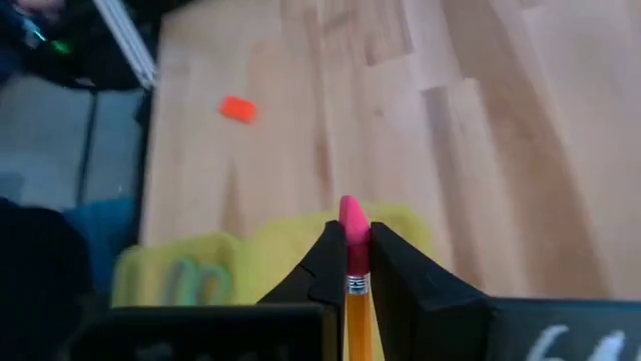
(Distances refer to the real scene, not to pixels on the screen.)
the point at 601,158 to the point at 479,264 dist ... 11 centimeters
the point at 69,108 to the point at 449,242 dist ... 242 centimeters
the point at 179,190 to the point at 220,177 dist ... 6 centimeters
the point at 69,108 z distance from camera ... 195 centimeters
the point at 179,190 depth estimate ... 36 centimeters
